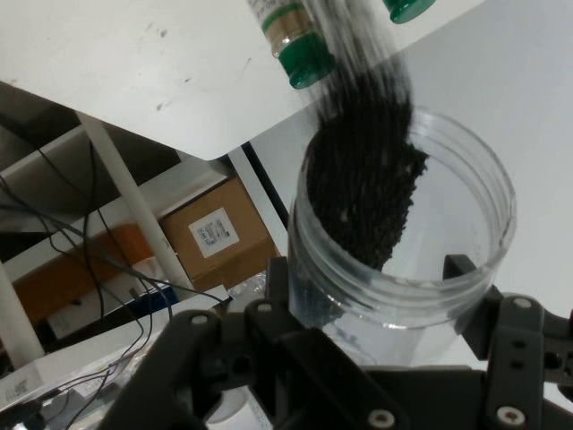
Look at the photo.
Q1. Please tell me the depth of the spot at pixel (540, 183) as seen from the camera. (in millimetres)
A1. 886 millimetres

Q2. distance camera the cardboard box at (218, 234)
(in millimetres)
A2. 1323 millimetres

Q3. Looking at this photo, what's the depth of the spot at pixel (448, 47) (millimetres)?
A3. 898 millimetres

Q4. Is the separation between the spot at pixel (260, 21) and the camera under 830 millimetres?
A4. yes

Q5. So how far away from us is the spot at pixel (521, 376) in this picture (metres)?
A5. 0.108 metres

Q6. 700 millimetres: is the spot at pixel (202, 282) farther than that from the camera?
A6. yes

